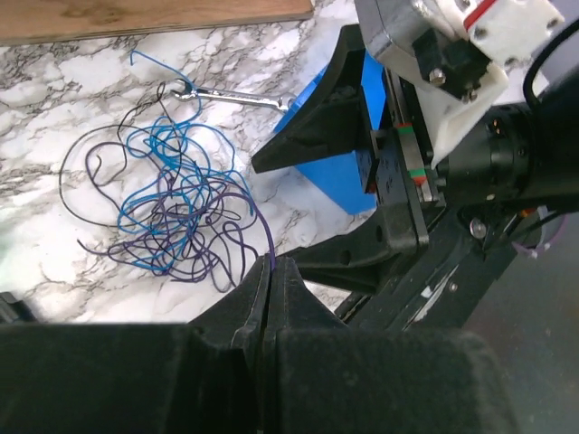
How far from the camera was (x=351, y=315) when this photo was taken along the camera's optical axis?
16.37 inches

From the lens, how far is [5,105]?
12.66 inches

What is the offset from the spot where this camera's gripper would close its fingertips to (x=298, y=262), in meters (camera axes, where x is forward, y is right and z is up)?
(0.063, 0.011, -0.006)

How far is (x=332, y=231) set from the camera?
42.4cm

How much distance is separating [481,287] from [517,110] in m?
0.372

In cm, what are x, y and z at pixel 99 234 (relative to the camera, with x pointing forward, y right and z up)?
(33.2, -18.1, -1.3)

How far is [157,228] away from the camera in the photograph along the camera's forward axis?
35.1cm

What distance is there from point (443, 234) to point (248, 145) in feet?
0.960

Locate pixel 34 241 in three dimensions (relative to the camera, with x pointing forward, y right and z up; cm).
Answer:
(31.1, -22.9, -1.8)

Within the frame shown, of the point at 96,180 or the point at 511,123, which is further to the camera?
the point at 96,180

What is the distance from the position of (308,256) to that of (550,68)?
697 mm

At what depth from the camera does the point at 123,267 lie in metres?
0.334

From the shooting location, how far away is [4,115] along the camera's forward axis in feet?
1.049

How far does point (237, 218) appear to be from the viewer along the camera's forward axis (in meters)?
0.384

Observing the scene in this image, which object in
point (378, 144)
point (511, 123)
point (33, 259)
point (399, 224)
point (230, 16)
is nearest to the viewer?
point (399, 224)

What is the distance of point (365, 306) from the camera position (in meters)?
0.423

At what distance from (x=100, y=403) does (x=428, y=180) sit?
154 mm

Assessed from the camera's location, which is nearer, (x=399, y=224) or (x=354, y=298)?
(x=399, y=224)

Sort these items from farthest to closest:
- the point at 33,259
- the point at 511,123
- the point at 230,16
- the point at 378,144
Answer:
1. the point at 230,16
2. the point at 33,259
3. the point at 378,144
4. the point at 511,123

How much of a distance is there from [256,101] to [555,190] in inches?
12.52

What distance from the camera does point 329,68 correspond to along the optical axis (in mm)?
209

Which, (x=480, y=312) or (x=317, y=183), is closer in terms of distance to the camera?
(x=317, y=183)

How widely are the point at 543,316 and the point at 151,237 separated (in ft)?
1.848

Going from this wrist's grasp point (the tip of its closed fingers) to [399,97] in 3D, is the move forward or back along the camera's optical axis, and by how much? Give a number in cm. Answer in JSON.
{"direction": "forward", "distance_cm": 2.8}

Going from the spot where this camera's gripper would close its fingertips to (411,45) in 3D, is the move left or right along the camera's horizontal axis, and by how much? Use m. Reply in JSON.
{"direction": "right", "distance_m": 0.047}

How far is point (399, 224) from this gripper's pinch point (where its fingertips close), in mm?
54

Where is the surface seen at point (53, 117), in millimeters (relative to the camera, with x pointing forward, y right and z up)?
(335, -227, 100)
